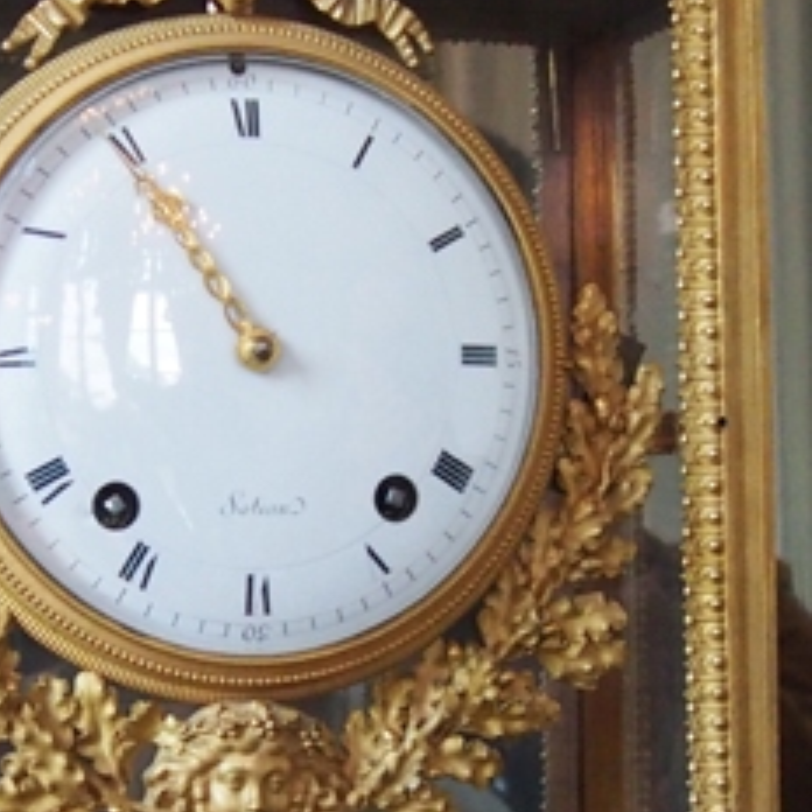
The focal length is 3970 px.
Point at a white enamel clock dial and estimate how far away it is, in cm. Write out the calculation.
Location: (162, 376)
Endpoints: (71, 61), (386, 663)
Apparent span = sqrt((386 - 71)^2 + (663 - 61)^2) = 679 px
Real span: about 23.0 cm
Depth = focal length * real span / apparent span = 3970 * 23.0 / 679 = 134.5 cm
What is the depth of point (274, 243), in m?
1.346
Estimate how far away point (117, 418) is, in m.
1.331
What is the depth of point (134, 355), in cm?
133.3
